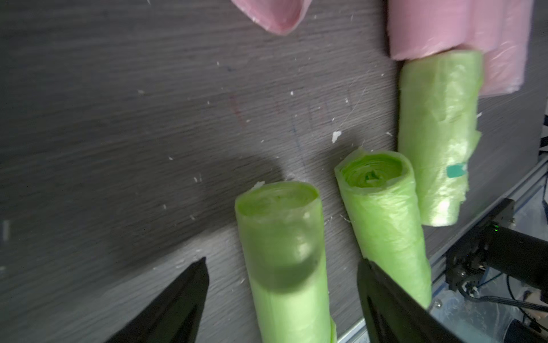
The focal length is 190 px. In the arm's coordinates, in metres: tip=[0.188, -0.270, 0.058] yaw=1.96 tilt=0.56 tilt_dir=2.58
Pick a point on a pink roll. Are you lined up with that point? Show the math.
Pink roll: pixel (427, 24)
Spot straight below the gripper: (279, 273)
Error right in the image ≈ 0.116 m
Error up in the image ≈ 0.133 m
Image right, in the arm's axes = (cos(yaw), sin(yaw)) = (cos(1.96), sin(1.96)) = (-0.379, 0.925)
Image up, in the arm's axes = (-sin(yaw), cos(yaw)) = (-0.925, -0.379)
Move = error right × image right + error up × image up = 0.116 × (-0.379, 0.925) + 0.133 × (-0.925, -0.379) = (-0.167, 0.057) m
Target = tip + move = (0.188, -0.270) + (-0.167, 0.057) = (0.021, -0.213) m
Distance to move = √((-0.167)² + 0.057²) = 0.176 m
Lined up (within 0.02 m)? 0.176 ≥ 0.02, so no
